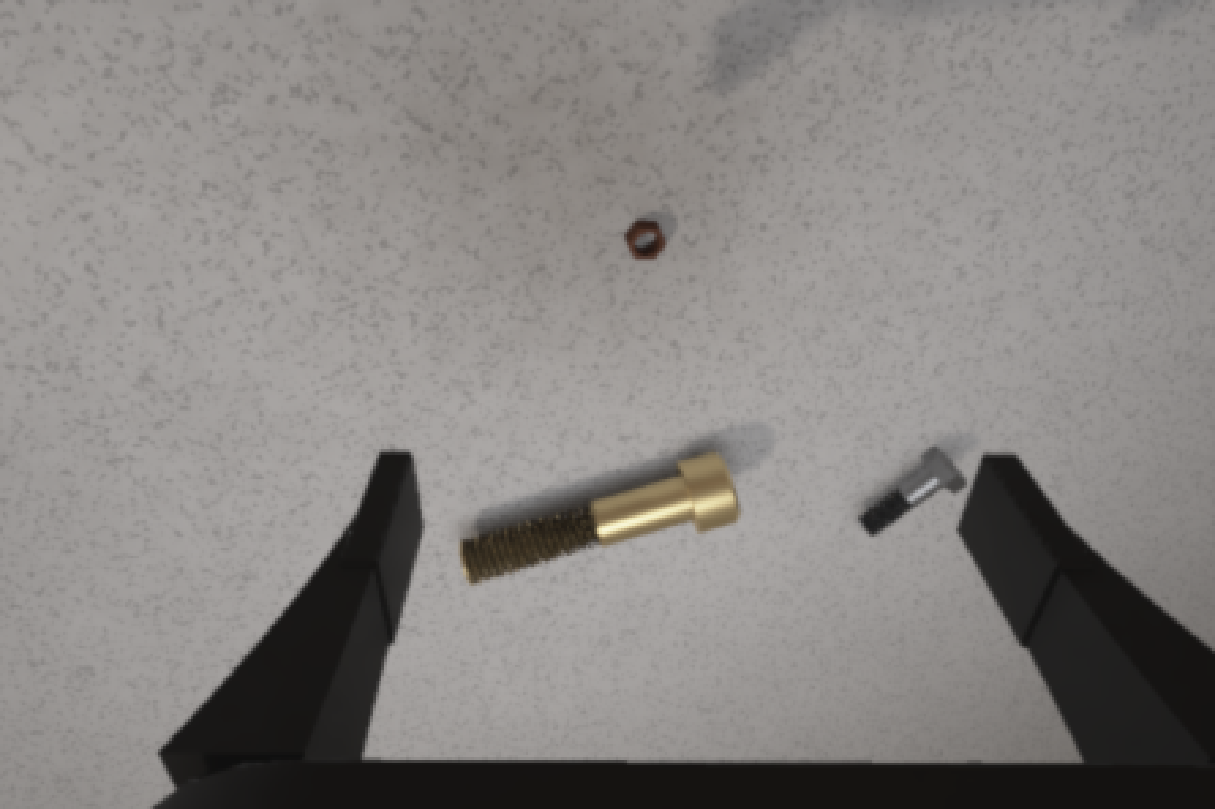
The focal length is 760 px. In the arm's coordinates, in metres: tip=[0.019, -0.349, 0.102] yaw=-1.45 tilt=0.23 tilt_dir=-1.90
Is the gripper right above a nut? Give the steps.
Nut: pixel (652, 246)
Spot straight below the gripper: (574, 200)
Gap right in the image ≈ 0.021 m
Gap up in the image ≈ -0.015 m
Image right, in the arm's axes = (cos(yaw), sin(yaw)) = (cos(-1.45), sin(-1.45)) = (0.121, -0.993)
Image up, in the arm's axes = (-sin(yaw), cos(yaw)) = (0.993, 0.121)
Move = gap right * image right + gap up * image up = 0.021 * (0.121, -0.993) + (-0.015) * (0.993, 0.121) = (-0.012, -0.023) m
Goal = tip + move = (0.019, -0.349) + (-0.012, -0.023) = (0.007, -0.372) m
Length of the move = sqrt((-0.012)^2 + (-0.023)^2) = 0.026 m
Lined up (within 0.02 m)? 0.026 >= 0.02, so no
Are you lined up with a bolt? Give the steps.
Bolt: pixel (611, 521)
Spot straight below the gripper: (574, 200)
Gap right in the image ≈ 0.007 m
Gap up in the image ≈ -0.108 m
Image right, in the arm's axes = (cos(yaw), sin(yaw)) = (cos(-1.45), sin(-1.45)) = (0.121, -0.993)
Image up, in the arm's axes = (-sin(yaw), cos(yaw)) = (0.993, 0.121)
Move = gap right * image right + gap up * image up = 0.007 * (0.121, -0.993) + (-0.108) * (0.993, 0.121) = (-0.106, -0.020) m
Goal = tip + move = (0.019, -0.349) + (-0.106, -0.020) = (-0.087, -0.369) m
Length of the move = sqrt((-0.106)^2 + (-0.020)^2) = 0.108 m
Lined up (within 0.02 m)? 0.108 >= 0.02, so no
